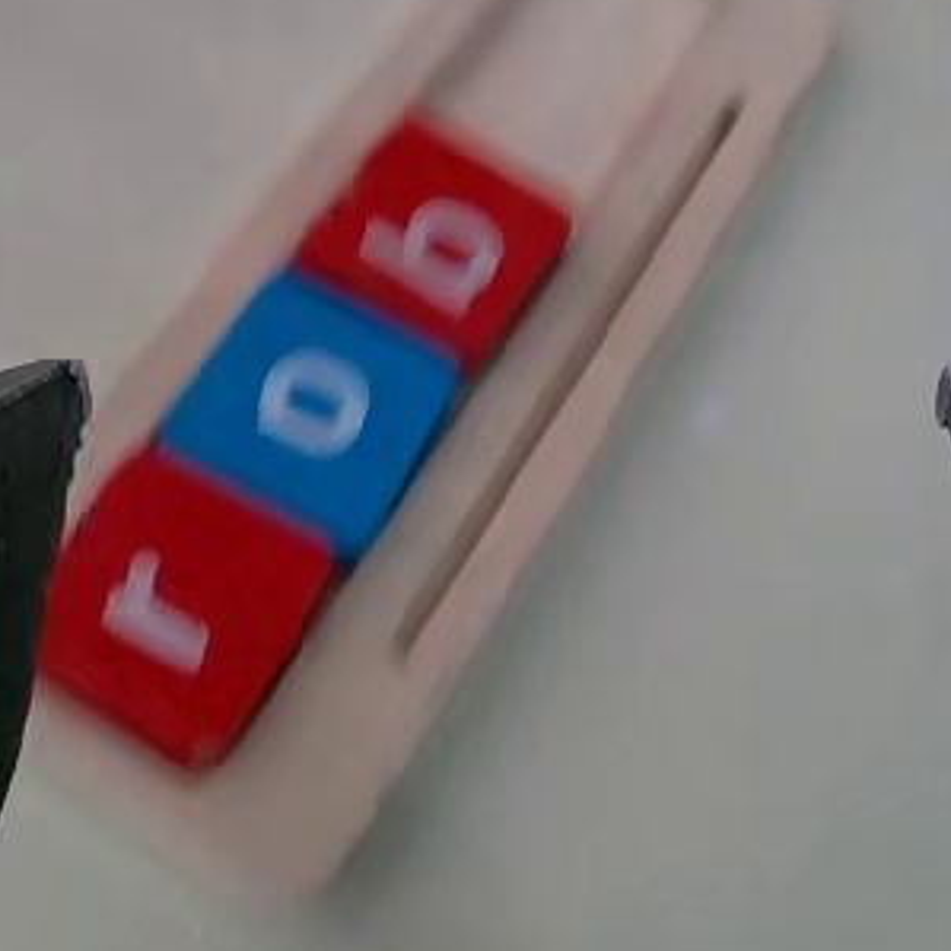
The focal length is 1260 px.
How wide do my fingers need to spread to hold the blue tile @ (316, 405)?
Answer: roughly 3.0 cm
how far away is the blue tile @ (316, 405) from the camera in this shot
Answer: roughly 16.4 cm
